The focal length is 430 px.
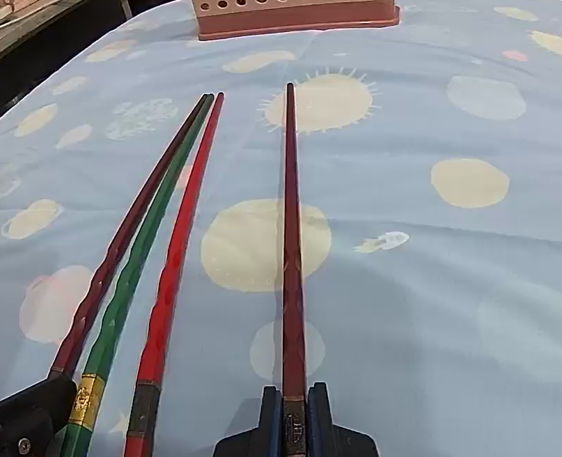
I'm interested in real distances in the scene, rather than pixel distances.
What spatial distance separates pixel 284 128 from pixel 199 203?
67 millimetres

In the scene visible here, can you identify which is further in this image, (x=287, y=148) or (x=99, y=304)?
(x=287, y=148)

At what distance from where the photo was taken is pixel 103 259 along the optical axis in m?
0.188

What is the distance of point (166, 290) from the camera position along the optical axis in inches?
6.43

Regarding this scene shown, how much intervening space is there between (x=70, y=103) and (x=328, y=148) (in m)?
0.262

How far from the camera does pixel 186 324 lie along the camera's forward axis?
0.153 m

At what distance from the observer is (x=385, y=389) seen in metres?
0.121

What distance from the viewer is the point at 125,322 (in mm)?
157

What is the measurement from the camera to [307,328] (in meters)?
0.143

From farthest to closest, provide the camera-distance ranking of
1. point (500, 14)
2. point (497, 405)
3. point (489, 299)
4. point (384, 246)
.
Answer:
1. point (500, 14)
2. point (384, 246)
3. point (489, 299)
4. point (497, 405)

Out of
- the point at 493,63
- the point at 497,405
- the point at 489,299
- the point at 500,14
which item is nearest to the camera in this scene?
the point at 497,405

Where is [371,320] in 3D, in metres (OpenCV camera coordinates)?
(0.030, 0.030, 0.140)

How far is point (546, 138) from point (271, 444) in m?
0.203

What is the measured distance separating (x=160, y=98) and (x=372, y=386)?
0.841 ft

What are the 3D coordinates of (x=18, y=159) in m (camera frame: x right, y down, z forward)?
(-0.205, -0.062, 0.293)

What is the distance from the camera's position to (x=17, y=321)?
0.559ft

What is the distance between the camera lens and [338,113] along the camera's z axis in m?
0.236

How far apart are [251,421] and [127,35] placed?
19.85 inches

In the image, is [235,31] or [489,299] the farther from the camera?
[235,31]

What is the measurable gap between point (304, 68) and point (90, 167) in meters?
0.155

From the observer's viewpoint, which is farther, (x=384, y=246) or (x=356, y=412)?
(x=384, y=246)

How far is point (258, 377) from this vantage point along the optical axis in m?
0.132

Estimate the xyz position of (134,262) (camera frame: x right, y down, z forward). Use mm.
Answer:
(-63, 13, 178)
